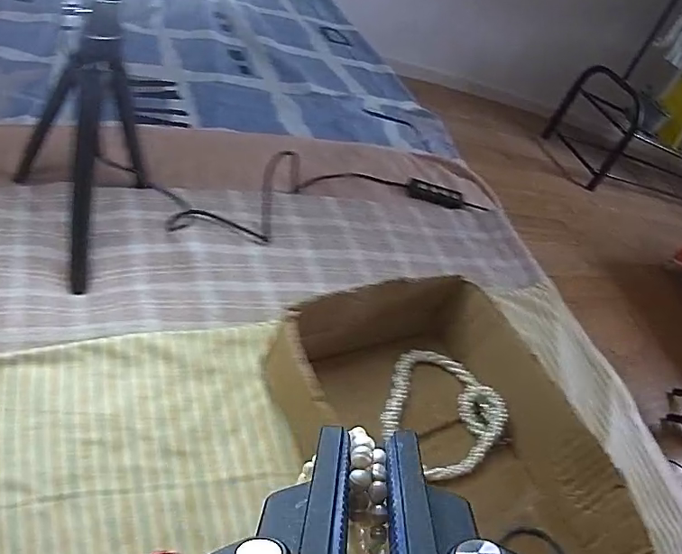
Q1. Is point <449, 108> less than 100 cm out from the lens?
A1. no

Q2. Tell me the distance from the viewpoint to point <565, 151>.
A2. Depth: 197.1 cm.

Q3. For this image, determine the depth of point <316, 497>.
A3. Around 8.9 cm.

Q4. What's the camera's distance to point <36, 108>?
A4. Estimated at 50.7 cm.

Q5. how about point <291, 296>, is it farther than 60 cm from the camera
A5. no

